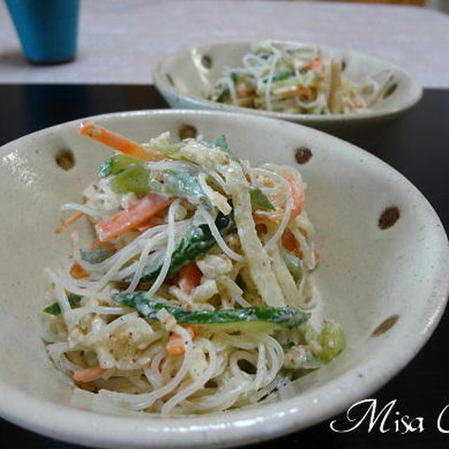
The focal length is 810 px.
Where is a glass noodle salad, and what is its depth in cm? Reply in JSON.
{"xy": [185, 282], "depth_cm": 25.9}
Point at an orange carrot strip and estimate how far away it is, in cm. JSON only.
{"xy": [118, 142], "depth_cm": 27.3}
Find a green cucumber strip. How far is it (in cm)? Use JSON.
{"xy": [214, 316], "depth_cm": 24.7}
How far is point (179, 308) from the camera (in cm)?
25.0
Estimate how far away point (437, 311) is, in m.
0.227
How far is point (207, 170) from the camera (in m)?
0.268
